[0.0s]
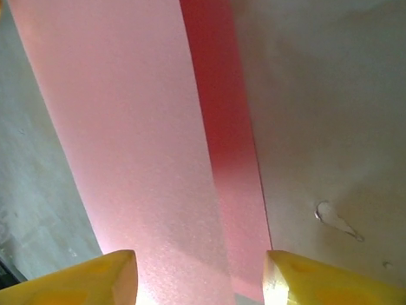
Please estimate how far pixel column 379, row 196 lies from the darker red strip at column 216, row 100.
44 mm
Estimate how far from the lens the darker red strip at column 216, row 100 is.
90 mm
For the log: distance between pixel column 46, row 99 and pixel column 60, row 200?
65 mm
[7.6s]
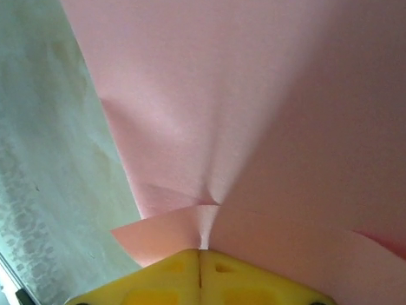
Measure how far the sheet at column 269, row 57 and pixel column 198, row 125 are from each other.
24 mm
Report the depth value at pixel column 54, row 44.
110 mm
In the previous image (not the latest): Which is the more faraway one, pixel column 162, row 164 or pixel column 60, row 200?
Pixel column 60, row 200
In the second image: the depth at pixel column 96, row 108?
106 mm
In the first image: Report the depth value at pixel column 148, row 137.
115 mm
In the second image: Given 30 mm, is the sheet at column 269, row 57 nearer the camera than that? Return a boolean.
False
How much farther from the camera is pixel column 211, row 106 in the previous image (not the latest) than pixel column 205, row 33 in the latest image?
28 mm
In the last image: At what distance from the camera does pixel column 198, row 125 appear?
74 mm
